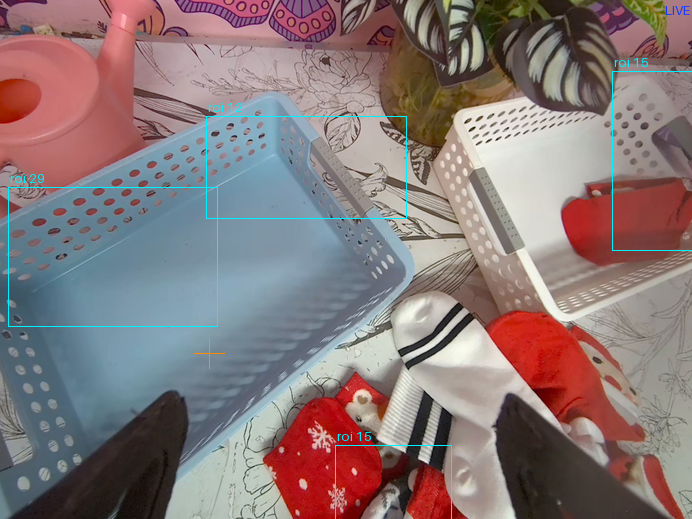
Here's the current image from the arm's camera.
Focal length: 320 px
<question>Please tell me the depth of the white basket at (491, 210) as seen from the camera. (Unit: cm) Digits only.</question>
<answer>29.5</answer>
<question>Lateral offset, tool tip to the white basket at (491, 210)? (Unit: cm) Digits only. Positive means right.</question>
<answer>14.1</answer>
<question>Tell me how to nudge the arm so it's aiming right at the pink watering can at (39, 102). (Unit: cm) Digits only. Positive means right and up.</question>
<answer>-22.8, 6.2</answer>
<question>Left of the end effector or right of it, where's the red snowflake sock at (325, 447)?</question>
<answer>left</answer>
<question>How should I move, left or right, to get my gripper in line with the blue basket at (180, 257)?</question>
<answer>left</answer>
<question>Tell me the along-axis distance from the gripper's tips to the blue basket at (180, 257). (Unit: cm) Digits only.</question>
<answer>20.9</answer>
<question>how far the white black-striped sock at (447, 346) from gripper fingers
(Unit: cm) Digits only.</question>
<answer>21.3</answer>
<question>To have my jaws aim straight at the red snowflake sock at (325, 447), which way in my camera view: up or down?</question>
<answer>down</answer>
